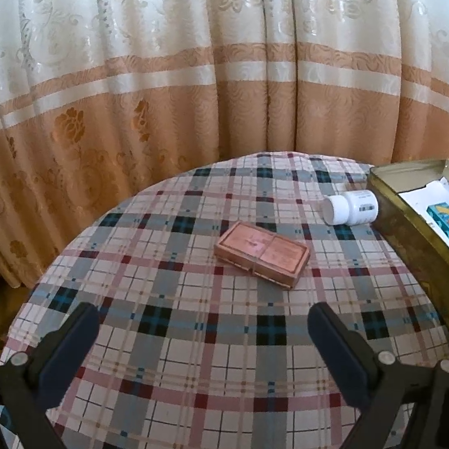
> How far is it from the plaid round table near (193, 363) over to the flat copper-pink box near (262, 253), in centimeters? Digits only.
9.8
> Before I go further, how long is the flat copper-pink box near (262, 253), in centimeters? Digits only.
7.3
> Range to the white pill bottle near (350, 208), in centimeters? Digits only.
21.5
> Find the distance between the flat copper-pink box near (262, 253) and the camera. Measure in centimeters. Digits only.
19.5
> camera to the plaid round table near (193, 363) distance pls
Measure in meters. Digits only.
0.147
